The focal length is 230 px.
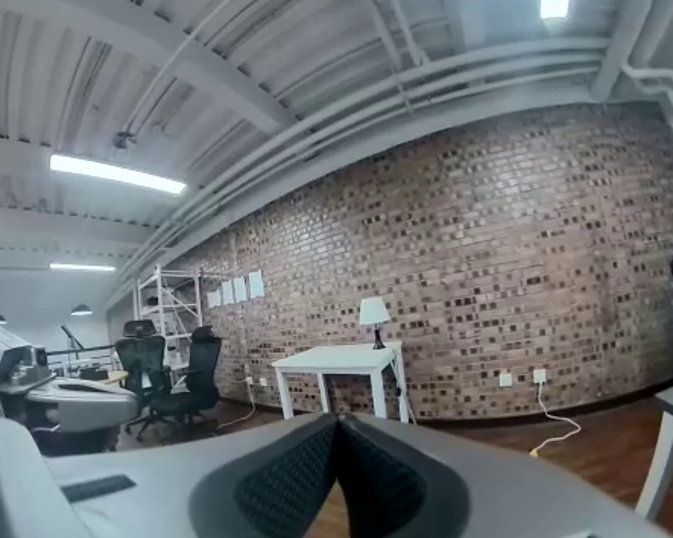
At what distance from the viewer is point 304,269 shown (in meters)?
2.165

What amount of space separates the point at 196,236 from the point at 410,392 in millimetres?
3498

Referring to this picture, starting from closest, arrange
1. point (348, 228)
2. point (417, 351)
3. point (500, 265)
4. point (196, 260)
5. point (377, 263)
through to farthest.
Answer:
point (500, 265), point (417, 351), point (377, 263), point (348, 228), point (196, 260)

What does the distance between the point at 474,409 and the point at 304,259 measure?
1918mm

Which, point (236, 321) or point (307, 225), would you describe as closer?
point (307, 225)

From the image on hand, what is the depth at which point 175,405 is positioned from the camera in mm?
1429

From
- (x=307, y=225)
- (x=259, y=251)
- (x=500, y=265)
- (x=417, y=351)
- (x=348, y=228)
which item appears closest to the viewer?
(x=500, y=265)

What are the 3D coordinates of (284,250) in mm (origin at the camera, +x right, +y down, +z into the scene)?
(-525, -198, 2305)

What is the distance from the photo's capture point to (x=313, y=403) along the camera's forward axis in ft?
6.472

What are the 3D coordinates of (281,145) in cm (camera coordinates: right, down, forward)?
(-50.7, -117.1, 202.1)

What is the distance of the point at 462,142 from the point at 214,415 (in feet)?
12.091

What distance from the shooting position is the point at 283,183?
94.13 inches

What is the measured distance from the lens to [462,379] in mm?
1417

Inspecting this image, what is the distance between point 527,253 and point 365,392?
164.8cm

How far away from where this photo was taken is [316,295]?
81.60 inches

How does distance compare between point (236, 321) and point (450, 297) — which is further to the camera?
point (236, 321)

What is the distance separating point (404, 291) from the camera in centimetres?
170.4

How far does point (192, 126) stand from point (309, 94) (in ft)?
3.687

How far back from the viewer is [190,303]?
10.307 ft

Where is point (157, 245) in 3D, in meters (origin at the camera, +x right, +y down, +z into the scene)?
(-3.002, -0.462, 3.292)

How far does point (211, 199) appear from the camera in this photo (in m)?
2.443

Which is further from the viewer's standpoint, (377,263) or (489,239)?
(377,263)

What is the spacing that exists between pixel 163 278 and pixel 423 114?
359.0 centimetres
